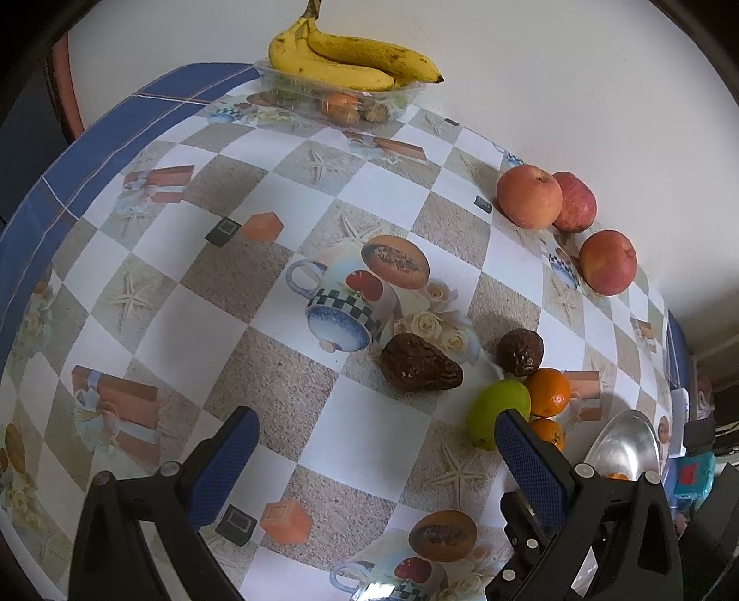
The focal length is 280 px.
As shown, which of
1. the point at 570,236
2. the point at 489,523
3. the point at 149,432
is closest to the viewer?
the point at 149,432

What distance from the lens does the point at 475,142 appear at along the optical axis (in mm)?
312

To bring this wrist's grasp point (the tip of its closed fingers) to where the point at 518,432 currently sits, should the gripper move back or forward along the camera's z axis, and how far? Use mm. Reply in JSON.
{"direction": "back", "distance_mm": 40}

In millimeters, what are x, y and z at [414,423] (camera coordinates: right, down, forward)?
(26, 64, 175)

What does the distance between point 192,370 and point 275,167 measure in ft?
0.61

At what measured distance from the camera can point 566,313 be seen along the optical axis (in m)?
0.23

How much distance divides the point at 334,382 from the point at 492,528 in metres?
0.16

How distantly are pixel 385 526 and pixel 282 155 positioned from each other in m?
0.31

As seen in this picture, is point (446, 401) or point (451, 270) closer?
point (446, 401)

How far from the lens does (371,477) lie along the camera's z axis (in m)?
0.16

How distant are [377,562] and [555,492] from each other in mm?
137

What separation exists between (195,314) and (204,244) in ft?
0.19

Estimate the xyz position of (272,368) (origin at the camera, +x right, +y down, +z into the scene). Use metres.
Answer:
(-0.063, 0.027, 0.166)

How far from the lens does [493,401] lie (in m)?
0.16

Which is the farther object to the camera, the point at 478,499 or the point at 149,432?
the point at 478,499

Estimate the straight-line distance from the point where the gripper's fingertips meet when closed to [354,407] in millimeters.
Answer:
44

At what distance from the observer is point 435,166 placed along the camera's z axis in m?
0.27

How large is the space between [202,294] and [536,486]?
8.34 inches

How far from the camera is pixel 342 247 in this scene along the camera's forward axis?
0.671ft

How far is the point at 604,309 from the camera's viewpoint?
261mm

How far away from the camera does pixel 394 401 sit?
0.18 meters

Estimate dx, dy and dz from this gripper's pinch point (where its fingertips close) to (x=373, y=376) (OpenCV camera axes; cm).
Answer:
(0.0, -0.2, 4.9)

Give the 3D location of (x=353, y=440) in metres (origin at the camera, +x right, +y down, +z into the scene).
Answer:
(-0.013, 0.070, 0.162)

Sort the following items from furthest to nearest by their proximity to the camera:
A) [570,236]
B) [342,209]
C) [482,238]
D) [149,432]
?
[570,236], [482,238], [342,209], [149,432]

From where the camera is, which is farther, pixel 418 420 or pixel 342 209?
pixel 342 209

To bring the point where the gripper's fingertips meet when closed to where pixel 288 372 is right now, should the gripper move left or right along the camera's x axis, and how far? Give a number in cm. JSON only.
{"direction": "left", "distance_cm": 5.3}

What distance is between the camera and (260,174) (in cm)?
21.1
